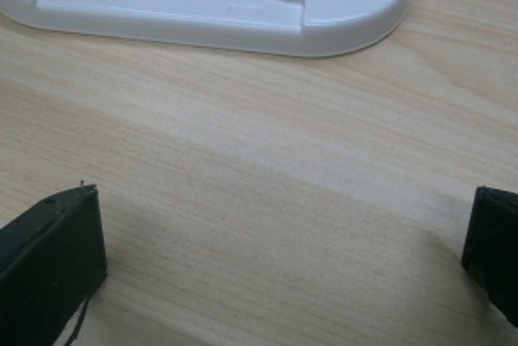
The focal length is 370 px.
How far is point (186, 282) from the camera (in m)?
0.096
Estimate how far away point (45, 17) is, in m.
0.132
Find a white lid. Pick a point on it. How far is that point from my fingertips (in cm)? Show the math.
Where the fingertips would meet: pixel (279, 195), depth ≈ 11.2 cm
White lid: pixel (297, 12), depth ≈ 12.5 cm
Forward = object depth - fingertip depth = 12.5 - 11.2 = 1.3 cm
Right of the fingertips ≈ 0.7 cm
Down from the fingertips ≈ -6.1 cm
Distance = √(forward² + right² + down²) = √(1.3² + 0.7² + (-6.1)²) = 6.3 cm
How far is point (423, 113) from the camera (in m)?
0.119
